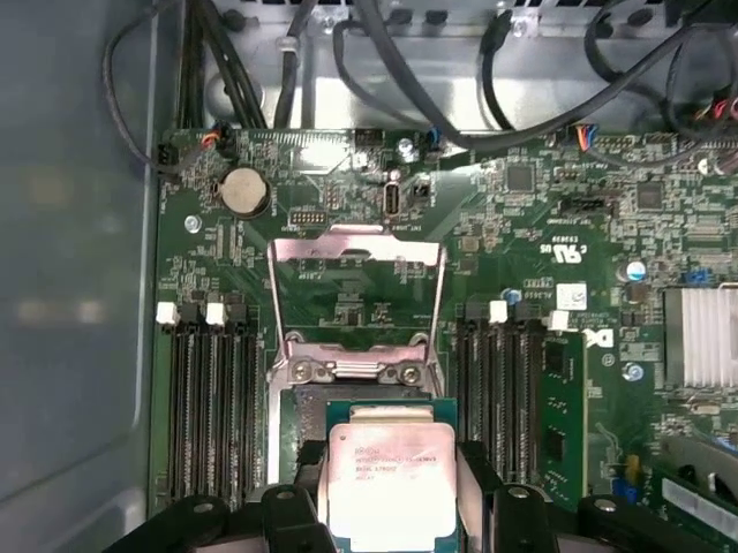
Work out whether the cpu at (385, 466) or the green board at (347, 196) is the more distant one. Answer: the green board
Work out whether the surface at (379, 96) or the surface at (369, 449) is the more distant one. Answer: the surface at (379, 96)
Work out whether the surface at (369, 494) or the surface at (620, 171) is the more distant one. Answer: the surface at (620, 171)
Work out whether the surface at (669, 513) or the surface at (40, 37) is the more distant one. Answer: the surface at (669, 513)
